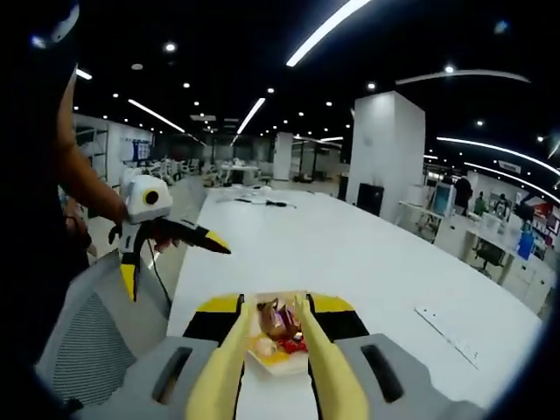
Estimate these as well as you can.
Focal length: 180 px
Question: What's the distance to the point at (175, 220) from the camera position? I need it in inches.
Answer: 11 in, roughly.

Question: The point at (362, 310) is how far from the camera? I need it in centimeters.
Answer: The point at (362, 310) sits about 37 cm away.

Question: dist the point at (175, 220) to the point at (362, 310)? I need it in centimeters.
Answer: My estimate is 45 cm.

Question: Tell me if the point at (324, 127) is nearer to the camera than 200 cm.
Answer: No.

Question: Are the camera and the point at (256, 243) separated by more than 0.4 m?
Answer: Yes.

